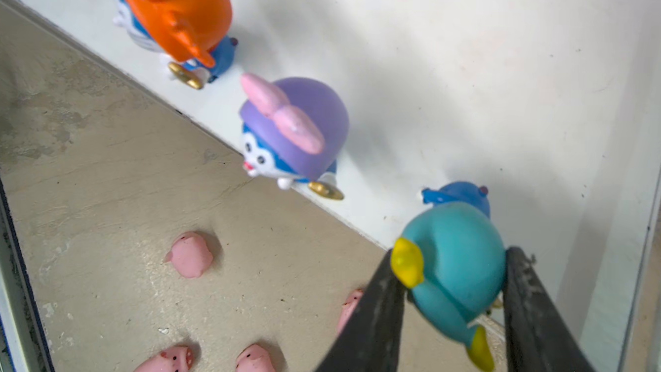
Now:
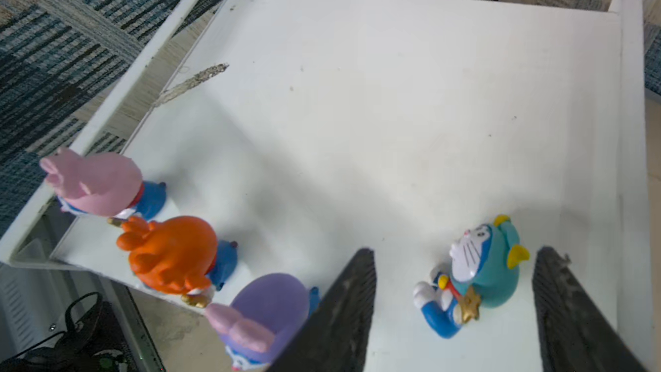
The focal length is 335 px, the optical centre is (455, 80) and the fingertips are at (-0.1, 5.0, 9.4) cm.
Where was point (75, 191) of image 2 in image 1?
out of view
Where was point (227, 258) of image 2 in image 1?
[223, 52]
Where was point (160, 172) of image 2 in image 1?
out of view
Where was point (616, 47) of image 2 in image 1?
out of view
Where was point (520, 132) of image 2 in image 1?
[581, 67]
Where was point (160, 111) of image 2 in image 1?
out of view
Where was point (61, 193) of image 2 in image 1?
out of view
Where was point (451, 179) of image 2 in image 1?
[505, 79]
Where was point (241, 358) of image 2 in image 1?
[267, 154]
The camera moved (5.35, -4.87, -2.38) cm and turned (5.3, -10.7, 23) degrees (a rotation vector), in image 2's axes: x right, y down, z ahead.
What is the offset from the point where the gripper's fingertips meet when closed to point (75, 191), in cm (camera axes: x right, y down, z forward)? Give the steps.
Match in image 1: out of view, so can't triangulate
Depth by eye ≈ 14.5 cm
Right of the camera ≈ -16.5 cm
Down from the camera ≈ 4.5 cm
From the fingertips = (right, down, depth) - fingertips = (-16.5, 4.5, 14.5) - (-0.1, 5.0, 9.4) = (-16.4, -0.5, 5.1) cm
Between the fingers? no
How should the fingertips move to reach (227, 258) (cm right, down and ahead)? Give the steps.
Match in image 1: (223, 52)
Lens distortion: small, but non-square pixels can throw off triangulation
Depth by eye ≈ 16.0 cm
Right of the camera ≈ -10.9 cm
Down from the camera ≈ 8.0 cm
From the fingertips = (right, down, depth) - fingertips = (-10.9, 8.0, 16.0) - (-0.1, 5.0, 9.4) = (-10.8, 3.0, 6.6) cm
Between the fingers? no
